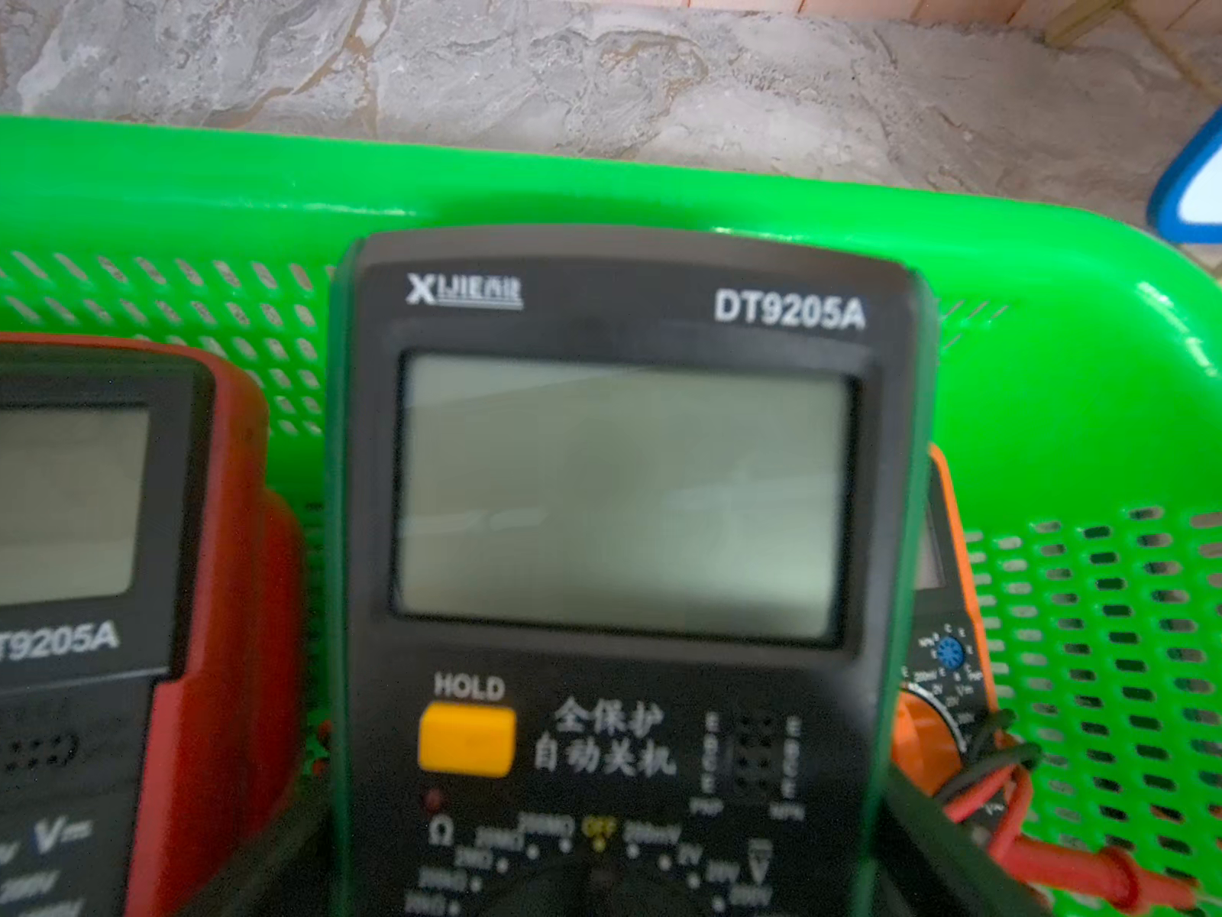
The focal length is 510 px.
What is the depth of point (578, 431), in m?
0.064
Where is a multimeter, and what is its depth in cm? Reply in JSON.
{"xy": [89, 542], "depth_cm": 8.8}
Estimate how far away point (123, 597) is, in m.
0.086
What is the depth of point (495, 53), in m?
0.224
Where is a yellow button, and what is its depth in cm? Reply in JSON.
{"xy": [467, 733], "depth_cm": 6.2}
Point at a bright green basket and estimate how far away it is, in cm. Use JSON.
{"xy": [1139, 444], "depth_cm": 13.4}
